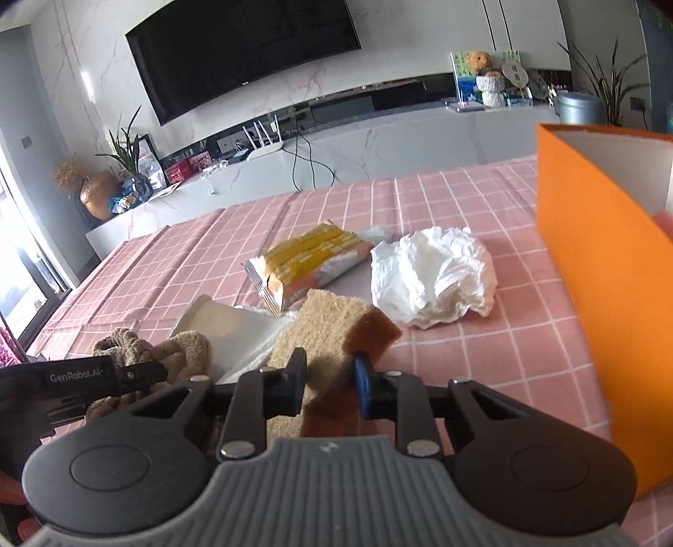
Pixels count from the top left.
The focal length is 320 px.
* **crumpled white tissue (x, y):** [433, 278]
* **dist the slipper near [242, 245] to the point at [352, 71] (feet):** Not in the image
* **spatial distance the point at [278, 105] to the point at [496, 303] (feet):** 5
